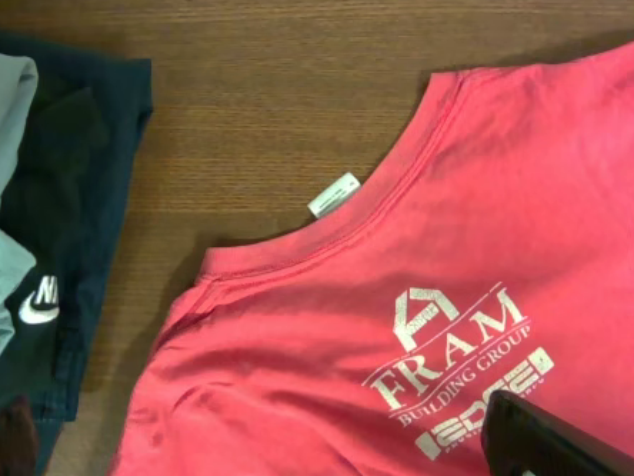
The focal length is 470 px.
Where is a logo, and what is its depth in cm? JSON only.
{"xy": [34, 316], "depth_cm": 23.6}
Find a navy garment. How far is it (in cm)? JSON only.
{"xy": [116, 79], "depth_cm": 24.1}
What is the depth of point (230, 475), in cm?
27.5
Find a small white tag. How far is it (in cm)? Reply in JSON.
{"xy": [336, 195], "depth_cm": 28.4}
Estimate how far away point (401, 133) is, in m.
0.286
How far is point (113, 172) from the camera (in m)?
0.244
